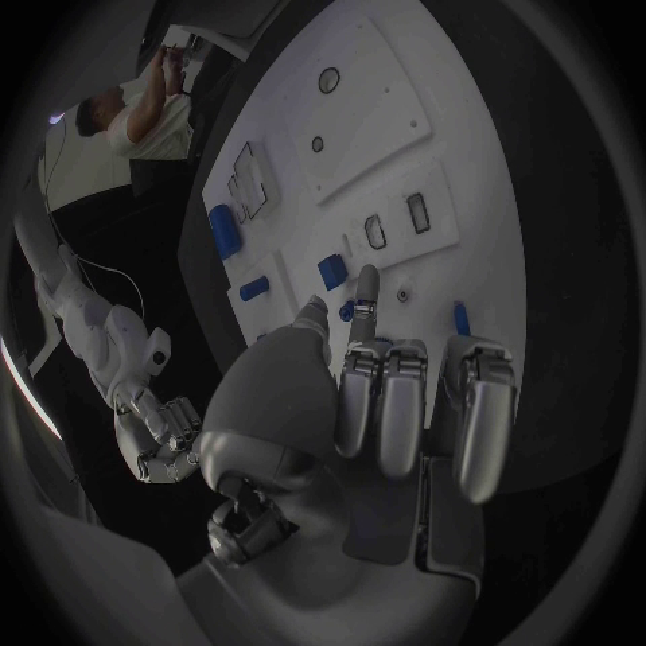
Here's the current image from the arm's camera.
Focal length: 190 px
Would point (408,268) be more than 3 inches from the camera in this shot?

Yes

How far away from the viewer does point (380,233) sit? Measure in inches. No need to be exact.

Approx. 5 inches

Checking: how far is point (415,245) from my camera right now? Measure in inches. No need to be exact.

Approx. 5 inches

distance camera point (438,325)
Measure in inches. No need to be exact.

Approx. 6 inches

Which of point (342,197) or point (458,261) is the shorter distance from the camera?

Point (458,261)

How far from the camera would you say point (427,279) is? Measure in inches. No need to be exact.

Approx. 5 inches

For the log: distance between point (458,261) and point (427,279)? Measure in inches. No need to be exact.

Approx. 1 inch

